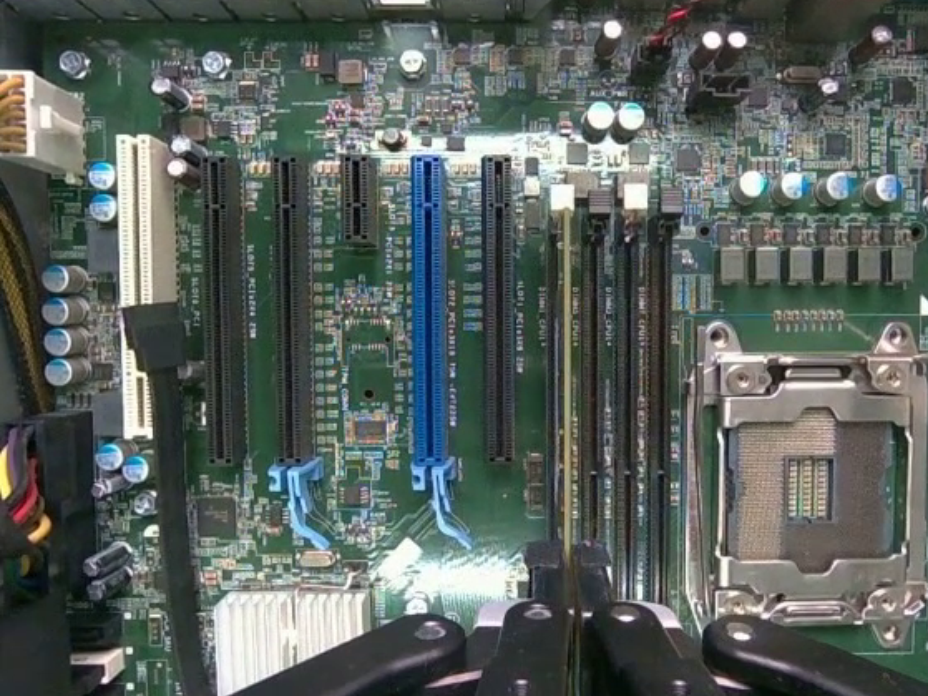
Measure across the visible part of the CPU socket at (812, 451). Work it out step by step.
Actual span ≈ 8.3 cm
Opposite edges: (810, 354), (816, 623)
Span in pixels = sqrt((816 - 810)^2 + (623 - 354)^2) = 269 px
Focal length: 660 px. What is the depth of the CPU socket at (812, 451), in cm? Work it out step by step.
Depth = focal length * actual span / span in pixels = 660 * 8.3 / 269 = 20.4 cm
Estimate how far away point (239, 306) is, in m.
0.20
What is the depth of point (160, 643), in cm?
20.0
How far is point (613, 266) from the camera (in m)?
0.20
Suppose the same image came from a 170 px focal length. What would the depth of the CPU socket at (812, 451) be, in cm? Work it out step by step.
Depth = focal length * actual span / span in pixels = 170 * 8.3 / 269 = 5.2 cm
